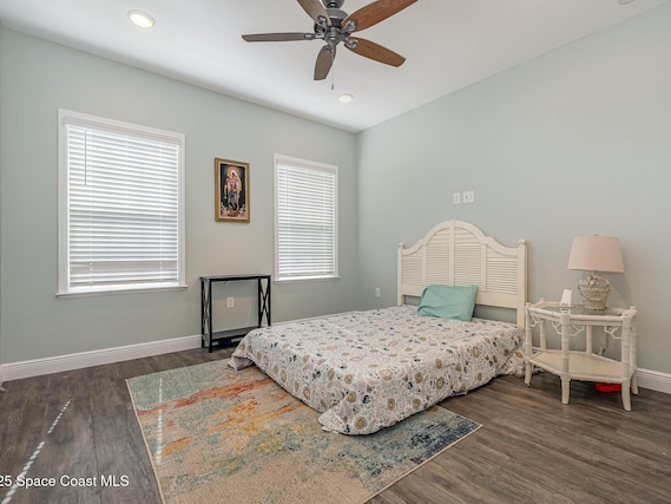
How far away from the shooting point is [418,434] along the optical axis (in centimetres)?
196

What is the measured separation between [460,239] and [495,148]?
1030mm

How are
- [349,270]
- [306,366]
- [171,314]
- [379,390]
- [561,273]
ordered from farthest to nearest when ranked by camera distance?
[349,270] > [171,314] > [561,273] > [306,366] > [379,390]

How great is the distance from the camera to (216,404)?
94.8 inches

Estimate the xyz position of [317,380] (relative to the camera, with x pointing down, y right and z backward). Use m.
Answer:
(0.85, -0.11, -2.23)

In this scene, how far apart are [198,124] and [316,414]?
3.34 meters

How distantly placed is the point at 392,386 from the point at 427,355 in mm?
439

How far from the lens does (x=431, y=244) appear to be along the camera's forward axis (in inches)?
162

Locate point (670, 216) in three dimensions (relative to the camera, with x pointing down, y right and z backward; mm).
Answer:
(-264, 2509, -2445)

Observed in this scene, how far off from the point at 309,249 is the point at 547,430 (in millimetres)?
3495

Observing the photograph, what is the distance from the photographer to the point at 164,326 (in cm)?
366

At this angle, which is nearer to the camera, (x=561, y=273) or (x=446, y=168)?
(x=561, y=273)

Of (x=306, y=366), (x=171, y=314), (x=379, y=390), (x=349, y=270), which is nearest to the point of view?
(x=379, y=390)

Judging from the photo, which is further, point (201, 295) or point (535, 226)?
point (201, 295)

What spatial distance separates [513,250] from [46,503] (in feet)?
12.1

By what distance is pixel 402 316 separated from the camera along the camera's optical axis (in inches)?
142

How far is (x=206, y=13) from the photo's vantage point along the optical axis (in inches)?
105

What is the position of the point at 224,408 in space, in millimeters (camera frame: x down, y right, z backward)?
(1075, -757, -2333)

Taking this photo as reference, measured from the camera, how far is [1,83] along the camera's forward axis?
2902 mm

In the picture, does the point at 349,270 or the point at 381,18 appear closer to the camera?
the point at 381,18

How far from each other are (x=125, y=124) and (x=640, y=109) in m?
4.58

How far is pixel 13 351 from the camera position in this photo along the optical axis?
294cm

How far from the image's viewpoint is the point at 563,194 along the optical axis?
3.01 meters
